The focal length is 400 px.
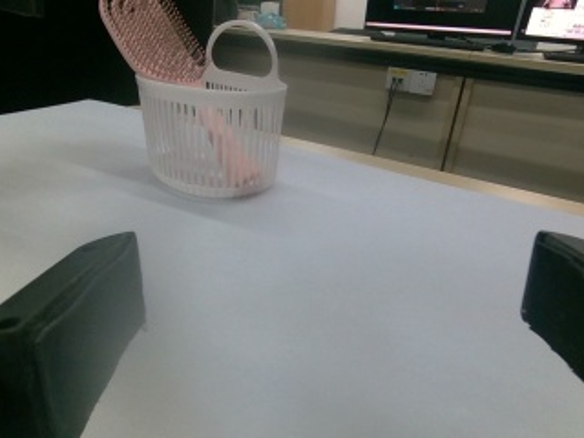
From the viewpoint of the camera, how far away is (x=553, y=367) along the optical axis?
198 mm

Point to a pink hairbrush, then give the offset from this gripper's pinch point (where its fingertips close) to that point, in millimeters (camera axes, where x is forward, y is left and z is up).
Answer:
(152, 35), offset (252, 139, 175)

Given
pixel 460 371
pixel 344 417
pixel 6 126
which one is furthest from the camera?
pixel 6 126

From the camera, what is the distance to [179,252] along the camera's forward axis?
0.274 meters

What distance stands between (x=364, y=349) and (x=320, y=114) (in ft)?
4.952

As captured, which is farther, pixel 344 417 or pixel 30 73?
pixel 30 73

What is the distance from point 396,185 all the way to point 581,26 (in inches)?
58.44

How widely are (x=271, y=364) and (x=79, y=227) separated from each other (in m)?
0.191

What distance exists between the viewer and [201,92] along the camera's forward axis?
0.298 meters

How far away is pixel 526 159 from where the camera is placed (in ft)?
4.467

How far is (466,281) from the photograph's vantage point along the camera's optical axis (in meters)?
0.261

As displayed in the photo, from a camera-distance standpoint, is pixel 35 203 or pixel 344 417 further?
pixel 35 203

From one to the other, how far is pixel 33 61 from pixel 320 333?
3.088 ft

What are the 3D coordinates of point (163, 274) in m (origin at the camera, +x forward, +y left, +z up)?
(0.251, 0.081, -0.035)

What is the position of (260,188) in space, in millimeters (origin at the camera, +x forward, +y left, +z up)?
(361, 29, 27)

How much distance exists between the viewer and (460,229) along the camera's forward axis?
0.325 metres

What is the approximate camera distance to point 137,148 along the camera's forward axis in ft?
1.493

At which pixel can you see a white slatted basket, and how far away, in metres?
(212,137), 0.315 metres

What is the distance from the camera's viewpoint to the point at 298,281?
9.91 inches
